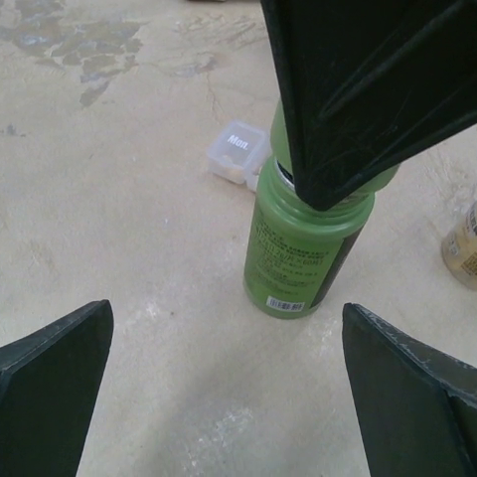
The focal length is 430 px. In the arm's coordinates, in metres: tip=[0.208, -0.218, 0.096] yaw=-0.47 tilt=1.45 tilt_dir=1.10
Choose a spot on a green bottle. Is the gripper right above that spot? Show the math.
Green bottle: pixel (304, 238)
Going straight down, the gripper lands at: (221, 385)
Error right in the image ≈ 0.030 m
Error up in the image ≈ 0.034 m
Image right, in the arm's axes = (cos(yaw), sin(yaw)) = (cos(-0.47), sin(-0.47)) = (0.892, -0.453)
Image up, in the arm's axes = (-sin(yaw), cos(yaw)) = (0.453, 0.892)
Move = error right × image right + error up × image up = 0.030 × (0.892, -0.453) + 0.034 × (0.453, 0.892) = (0.042, 0.017) m
Target = tip + move = (0.208, -0.218) + (0.042, 0.017) = (0.250, -0.201) m
Length of the move = √(0.042² + 0.017²) = 0.045 m
Lined up (within 0.02 m)? 0.045 ≥ 0.02, so no
